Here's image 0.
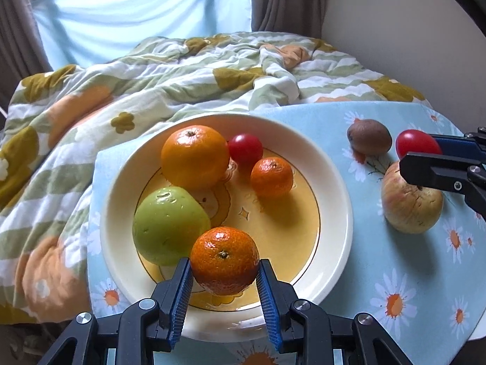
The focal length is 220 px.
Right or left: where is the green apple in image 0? left
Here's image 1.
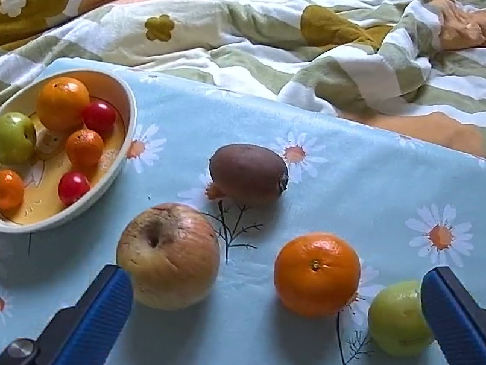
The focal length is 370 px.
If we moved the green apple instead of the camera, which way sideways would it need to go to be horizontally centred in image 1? left
